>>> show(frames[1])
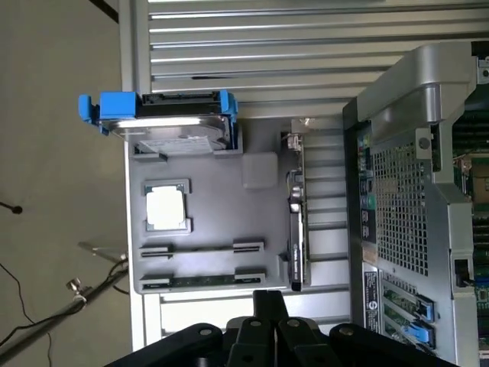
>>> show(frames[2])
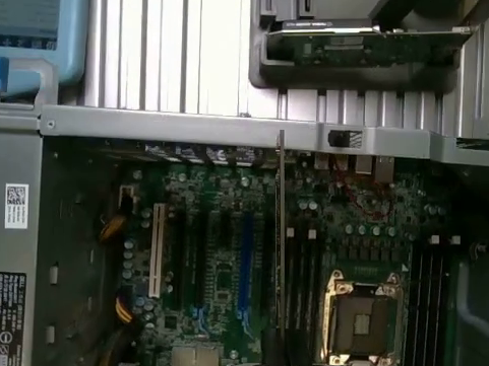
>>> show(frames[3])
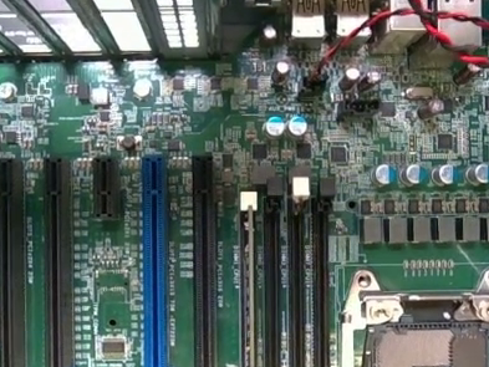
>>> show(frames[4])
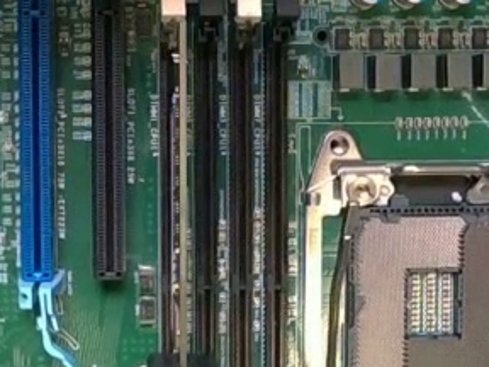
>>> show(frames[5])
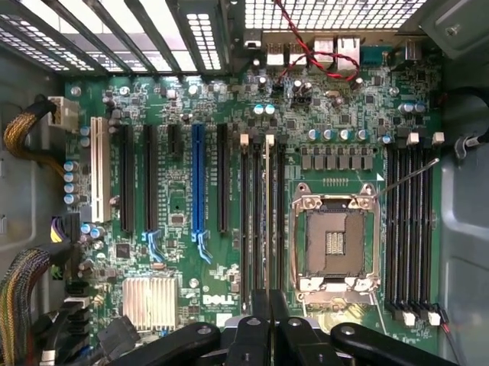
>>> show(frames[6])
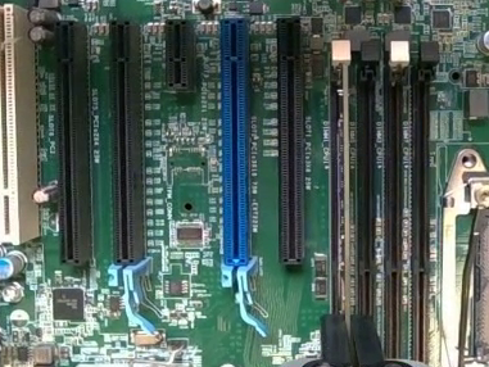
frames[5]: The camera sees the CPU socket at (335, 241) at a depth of 10.1 inches.
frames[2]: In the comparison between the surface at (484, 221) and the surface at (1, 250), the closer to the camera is the surface at (1, 250).
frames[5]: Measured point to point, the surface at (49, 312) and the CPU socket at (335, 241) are 9.9 inches apart.
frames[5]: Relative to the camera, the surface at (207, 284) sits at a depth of 10.2 inches.
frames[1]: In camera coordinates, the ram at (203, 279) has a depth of 14.2 inches.
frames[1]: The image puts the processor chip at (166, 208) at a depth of 14.0 inches.
